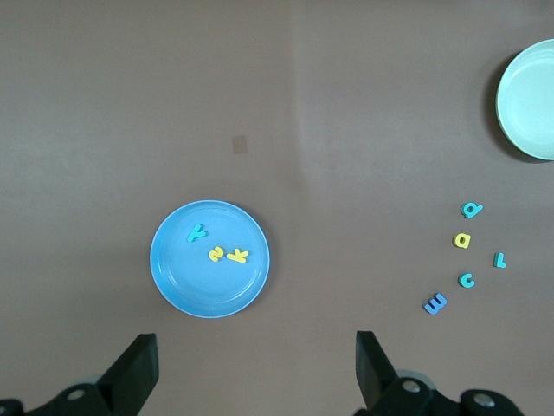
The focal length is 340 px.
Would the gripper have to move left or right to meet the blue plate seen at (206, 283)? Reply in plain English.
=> My answer: left.
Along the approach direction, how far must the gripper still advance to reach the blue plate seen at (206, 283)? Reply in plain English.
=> Looks like 407 millimetres.
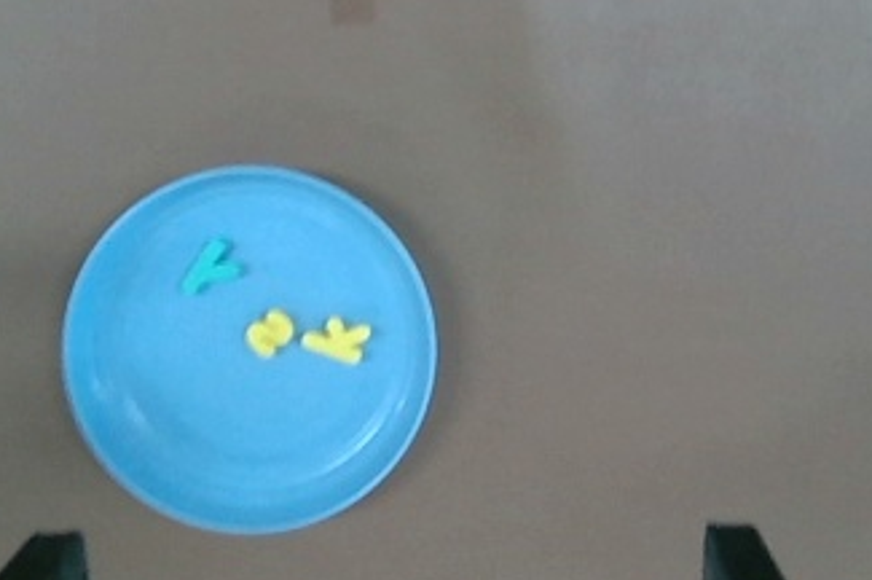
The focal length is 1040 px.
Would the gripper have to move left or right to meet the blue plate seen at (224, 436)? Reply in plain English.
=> My answer: left.
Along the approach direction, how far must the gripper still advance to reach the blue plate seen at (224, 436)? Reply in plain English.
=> Looks like 403 millimetres.
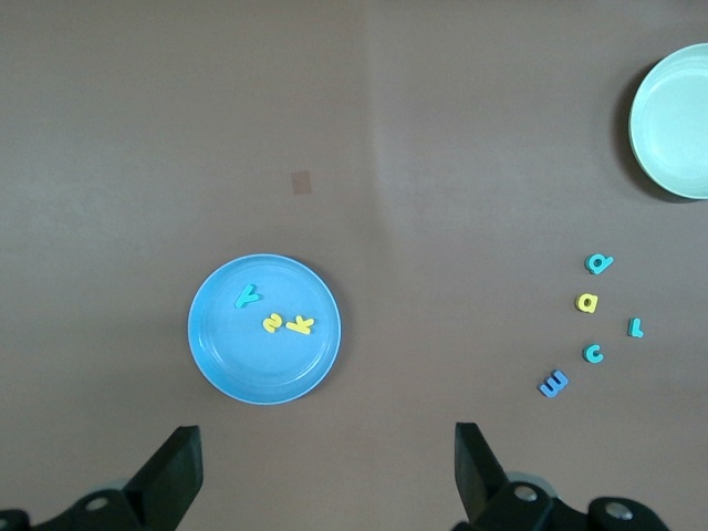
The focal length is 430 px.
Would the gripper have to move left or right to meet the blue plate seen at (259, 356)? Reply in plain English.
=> My answer: left.
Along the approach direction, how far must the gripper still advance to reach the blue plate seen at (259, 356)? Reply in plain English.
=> Looks like 406 millimetres.
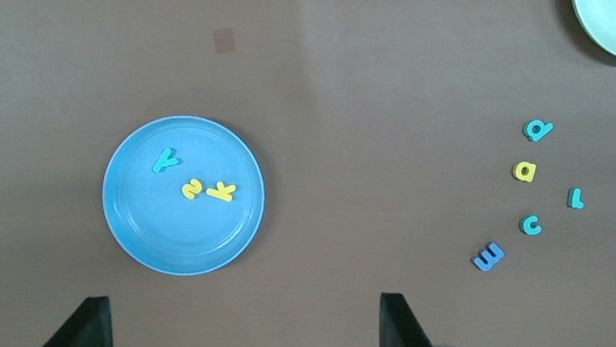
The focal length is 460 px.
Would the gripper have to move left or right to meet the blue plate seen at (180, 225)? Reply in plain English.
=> My answer: left.
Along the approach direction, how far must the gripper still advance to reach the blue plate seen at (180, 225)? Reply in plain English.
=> Looks like 407 millimetres.
